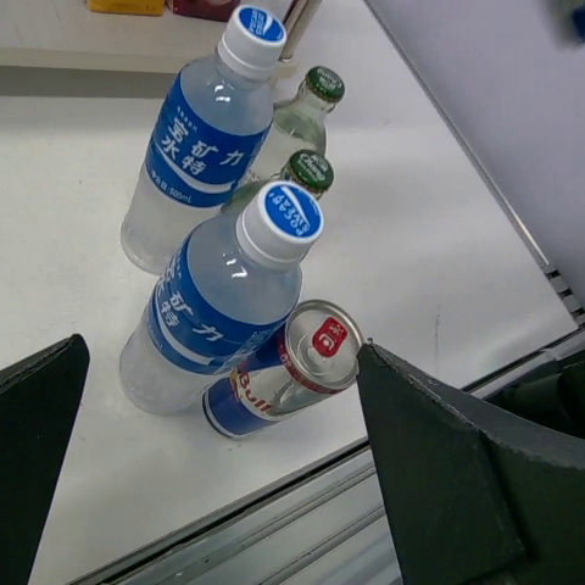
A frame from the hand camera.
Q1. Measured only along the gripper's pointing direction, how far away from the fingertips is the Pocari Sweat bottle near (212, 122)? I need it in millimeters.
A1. 154 millimeters or so.

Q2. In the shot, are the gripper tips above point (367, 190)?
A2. No.

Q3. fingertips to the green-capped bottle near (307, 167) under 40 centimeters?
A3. Yes.

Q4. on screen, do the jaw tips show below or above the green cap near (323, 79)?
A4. The jaw tips appear below the green cap near (323, 79) in the photo.

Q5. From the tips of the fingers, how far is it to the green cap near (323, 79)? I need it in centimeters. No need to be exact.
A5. I estimate 23 centimeters.

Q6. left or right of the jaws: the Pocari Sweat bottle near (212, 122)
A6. For the Pocari Sweat bottle near (212, 122), it's left.

